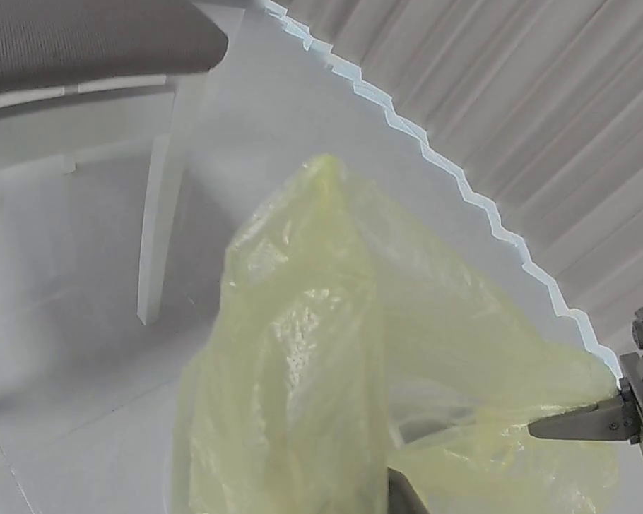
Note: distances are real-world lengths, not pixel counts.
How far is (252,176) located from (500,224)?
37.01 inches

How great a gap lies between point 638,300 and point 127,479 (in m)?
1.453

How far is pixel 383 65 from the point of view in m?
1.469

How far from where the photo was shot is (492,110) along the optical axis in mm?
1214

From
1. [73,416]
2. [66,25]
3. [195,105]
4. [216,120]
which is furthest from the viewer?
[216,120]

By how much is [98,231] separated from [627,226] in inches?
56.59

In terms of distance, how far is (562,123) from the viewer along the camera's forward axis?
3.463ft

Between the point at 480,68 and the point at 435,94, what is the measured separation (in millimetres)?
212

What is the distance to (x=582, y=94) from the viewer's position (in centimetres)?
97.0

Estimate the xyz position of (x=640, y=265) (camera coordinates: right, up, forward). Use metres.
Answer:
(1.042, -0.012, 0.937)

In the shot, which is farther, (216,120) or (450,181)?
(450,181)

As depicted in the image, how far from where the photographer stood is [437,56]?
1273 millimetres

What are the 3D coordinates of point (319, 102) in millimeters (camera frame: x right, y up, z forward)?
(-15, 558, 1274)

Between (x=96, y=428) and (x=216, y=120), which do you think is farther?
(x=216, y=120)

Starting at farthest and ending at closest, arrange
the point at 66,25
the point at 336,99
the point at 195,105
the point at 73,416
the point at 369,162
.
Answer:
the point at 336,99
the point at 369,162
the point at 73,416
the point at 195,105
the point at 66,25

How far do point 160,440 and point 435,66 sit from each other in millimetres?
1457

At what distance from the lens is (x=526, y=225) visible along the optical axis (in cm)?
123.0

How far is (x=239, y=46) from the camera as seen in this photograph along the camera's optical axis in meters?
1.314

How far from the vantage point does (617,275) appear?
1.000 meters

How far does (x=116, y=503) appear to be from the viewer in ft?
1.223

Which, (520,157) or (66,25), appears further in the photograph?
(520,157)

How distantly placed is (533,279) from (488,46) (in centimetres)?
88.3

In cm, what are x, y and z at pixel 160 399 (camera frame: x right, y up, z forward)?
(-23.5, -20.0, 48.3)
